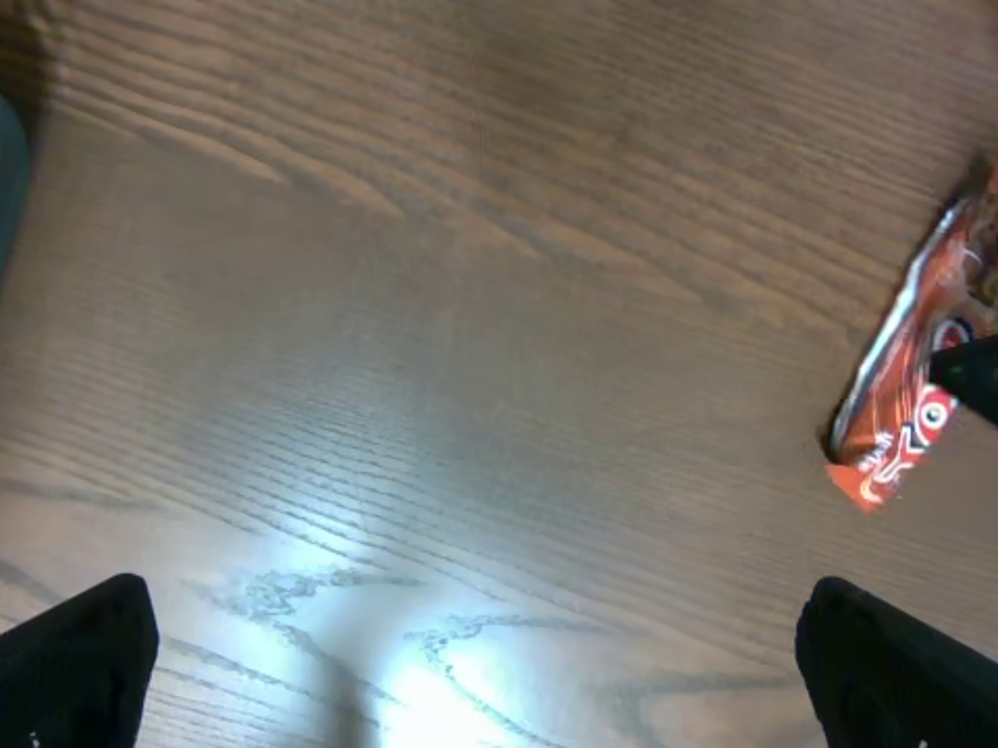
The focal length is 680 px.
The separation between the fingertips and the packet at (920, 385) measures 33.7cm.
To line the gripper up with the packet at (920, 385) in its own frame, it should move 22.7cm right and 8.3cm down.
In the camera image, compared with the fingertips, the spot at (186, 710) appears lower.
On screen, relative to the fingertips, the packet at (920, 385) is higher.
